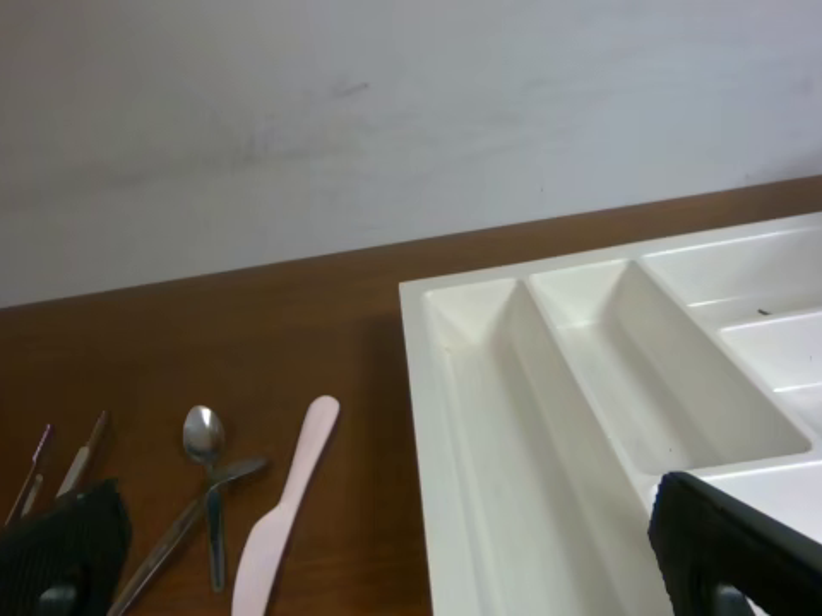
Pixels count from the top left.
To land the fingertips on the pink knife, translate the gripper 7.0 centimetres left, 17.6 centimetres down and 14.2 centimetres forward.
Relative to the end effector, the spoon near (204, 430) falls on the left.
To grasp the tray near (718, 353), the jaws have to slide right.
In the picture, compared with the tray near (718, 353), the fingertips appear lower.
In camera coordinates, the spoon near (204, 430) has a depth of 36.8 centimetres.
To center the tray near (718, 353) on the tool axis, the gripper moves 18.3 centimetres right and 8.7 centimetres down.
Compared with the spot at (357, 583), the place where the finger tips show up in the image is higher.
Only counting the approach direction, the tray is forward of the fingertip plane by 19.9 centimetres.
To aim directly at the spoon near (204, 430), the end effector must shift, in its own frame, down.
